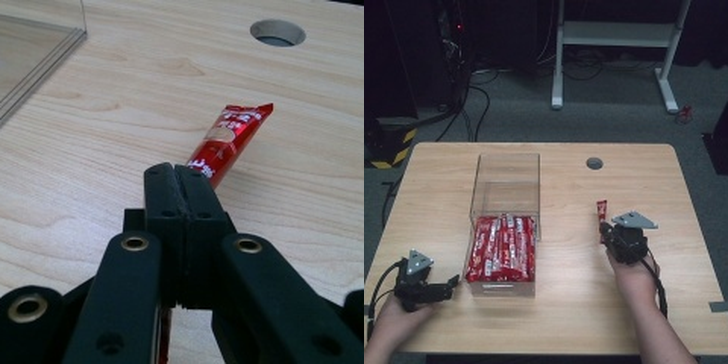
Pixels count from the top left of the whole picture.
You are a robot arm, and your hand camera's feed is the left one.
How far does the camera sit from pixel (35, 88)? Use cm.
Roughly 24.0 cm.
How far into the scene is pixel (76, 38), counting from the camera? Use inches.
Roughly 11.0 in.
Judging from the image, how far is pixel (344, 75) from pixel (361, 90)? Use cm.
Roughly 2.1 cm.
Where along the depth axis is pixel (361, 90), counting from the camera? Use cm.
Roughly 26.5 cm.
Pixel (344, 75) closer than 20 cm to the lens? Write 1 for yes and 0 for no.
0
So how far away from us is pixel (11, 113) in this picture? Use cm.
Roughly 22.1 cm.
